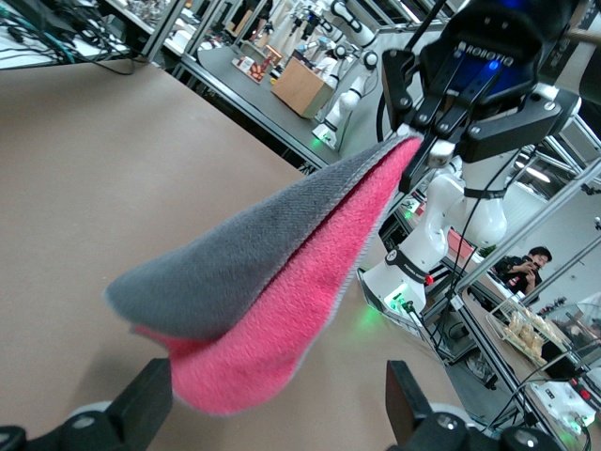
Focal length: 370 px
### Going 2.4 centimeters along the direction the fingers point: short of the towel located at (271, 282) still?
Yes

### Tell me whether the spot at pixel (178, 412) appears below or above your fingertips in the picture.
Below

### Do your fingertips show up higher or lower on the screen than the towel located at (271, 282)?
Lower

